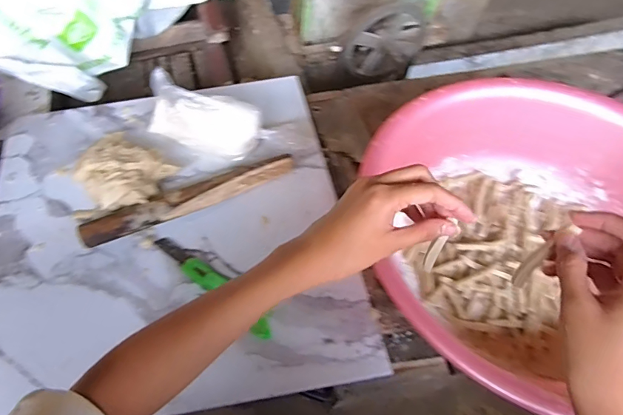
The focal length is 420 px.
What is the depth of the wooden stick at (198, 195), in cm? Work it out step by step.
Edge pixels: (78, 237), (293, 163)
Physical size: about 31.6 cm
Size in pixels = sqrt((293 - 78)^2 + (237 - 163)^2) = 227 px
Distance from the camera = focal length * physical size / size in pixels = 420 * 31.6 / 227 = 58.5 cm
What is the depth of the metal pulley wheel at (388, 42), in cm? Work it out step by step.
Edge pixels: (342, 42), (424, 42)
Physical size: about 19.3 cm
Size in pixels = 424 - 342 = 82 px
Distance from the camera = focal length * physical size / size in pixels = 420 * 19.3 / 82 = 98.9 cm
